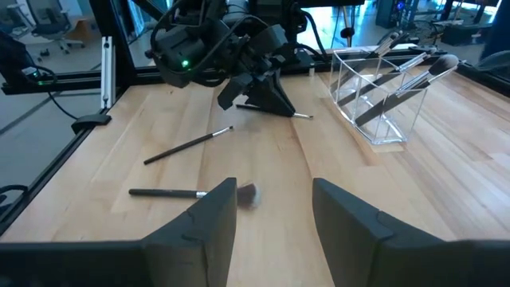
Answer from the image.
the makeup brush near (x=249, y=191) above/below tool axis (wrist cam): Down by 97 mm.
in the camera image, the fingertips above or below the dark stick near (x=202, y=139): Below.
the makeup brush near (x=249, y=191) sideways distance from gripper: Left by 15 mm.
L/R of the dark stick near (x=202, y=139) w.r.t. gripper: Left.
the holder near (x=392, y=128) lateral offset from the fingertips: Right by 195 mm.
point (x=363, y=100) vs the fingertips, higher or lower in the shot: Higher.
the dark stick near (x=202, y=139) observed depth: 380 mm.
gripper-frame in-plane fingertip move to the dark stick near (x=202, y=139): Left by 85 mm, then down by 70 mm.
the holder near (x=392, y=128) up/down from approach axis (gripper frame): Down by 55 mm.
